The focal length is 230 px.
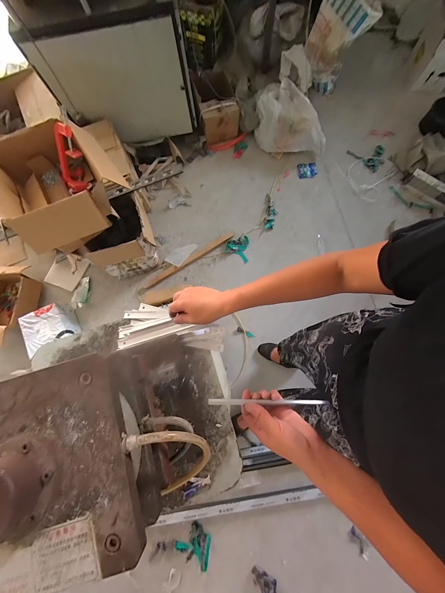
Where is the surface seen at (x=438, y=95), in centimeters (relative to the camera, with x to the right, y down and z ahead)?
(146.2, -136.0, 153.9)

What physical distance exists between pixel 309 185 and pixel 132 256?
1.265 m

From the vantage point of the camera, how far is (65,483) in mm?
256

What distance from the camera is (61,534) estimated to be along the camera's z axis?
0.810 feet

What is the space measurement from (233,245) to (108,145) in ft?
2.924

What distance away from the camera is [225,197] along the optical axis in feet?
5.407

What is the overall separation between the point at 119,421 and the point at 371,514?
354 millimetres

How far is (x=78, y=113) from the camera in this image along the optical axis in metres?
1.310

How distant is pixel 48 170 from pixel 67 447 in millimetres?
1193

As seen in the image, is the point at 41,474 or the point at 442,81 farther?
the point at 442,81

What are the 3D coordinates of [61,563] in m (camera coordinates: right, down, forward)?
(-0.166, 0.276, 0.242)

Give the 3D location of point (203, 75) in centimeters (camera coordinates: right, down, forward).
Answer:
(-12.4, -148.1, 154.0)

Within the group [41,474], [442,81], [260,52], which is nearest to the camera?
[41,474]

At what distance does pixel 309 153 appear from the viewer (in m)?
1.604

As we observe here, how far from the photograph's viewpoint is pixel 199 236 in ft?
5.498

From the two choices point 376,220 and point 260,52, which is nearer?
point 376,220

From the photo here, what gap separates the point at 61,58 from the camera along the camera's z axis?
119.8 cm

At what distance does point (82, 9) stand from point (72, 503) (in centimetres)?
163.8

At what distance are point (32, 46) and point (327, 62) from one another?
1633 mm

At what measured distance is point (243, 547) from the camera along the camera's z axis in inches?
46.87

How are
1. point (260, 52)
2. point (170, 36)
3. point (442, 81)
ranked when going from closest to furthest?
point (170, 36) → point (442, 81) → point (260, 52)

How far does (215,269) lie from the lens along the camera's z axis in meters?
1.525

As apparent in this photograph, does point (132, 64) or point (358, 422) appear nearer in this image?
point (358, 422)
